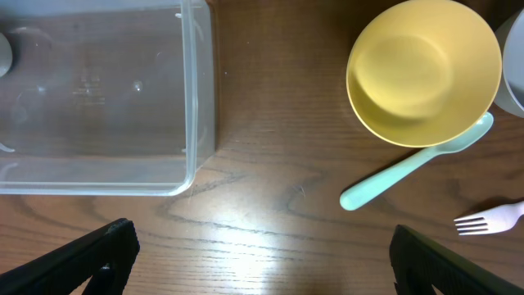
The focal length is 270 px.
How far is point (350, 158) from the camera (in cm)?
27.5
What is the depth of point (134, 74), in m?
0.290
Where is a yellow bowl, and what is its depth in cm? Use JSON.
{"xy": [424, 64], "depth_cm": 25.4}
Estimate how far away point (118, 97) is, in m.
0.295
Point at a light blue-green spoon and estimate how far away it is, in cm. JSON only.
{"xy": [370, 188], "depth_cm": 27.2}
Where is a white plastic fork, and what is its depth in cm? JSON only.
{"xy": [494, 220], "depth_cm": 25.8}
